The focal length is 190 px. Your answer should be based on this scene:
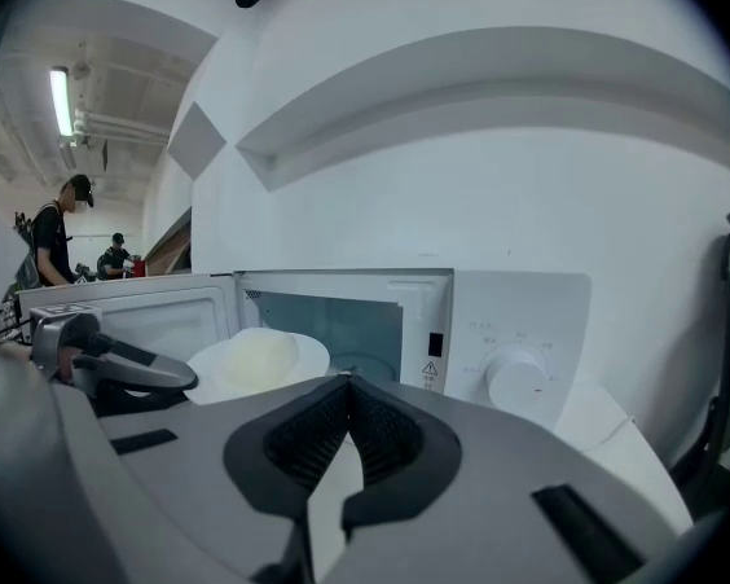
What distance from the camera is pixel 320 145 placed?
0.530 m

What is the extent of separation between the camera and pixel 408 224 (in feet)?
1.477

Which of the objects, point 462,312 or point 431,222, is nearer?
point 462,312

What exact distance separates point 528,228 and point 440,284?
0.353 m

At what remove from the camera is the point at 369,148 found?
461 mm

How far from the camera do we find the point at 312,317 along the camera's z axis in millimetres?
510

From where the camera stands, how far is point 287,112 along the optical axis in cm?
40.8

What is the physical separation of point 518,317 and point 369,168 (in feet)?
1.677

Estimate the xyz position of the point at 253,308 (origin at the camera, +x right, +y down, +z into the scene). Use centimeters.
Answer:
(-20.6, 3.4, 33.0)

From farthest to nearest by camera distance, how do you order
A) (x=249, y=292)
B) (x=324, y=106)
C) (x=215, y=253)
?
(x=215, y=253) → (x=324, y=106) → (x=249, y=292)

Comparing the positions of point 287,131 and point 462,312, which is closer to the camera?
point 462,312

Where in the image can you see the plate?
(309, 356)

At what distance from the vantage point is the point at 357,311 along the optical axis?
48.6 cm

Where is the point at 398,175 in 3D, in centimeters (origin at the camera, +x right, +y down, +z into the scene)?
(8.6, -29.2, 44.1)

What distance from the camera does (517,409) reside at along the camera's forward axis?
0.109 m

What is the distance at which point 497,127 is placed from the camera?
31.4cm

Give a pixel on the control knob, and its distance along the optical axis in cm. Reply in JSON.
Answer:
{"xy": [519, 381], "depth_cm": 10.5}

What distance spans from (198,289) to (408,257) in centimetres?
43.0

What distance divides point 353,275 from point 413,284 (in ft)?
0.200
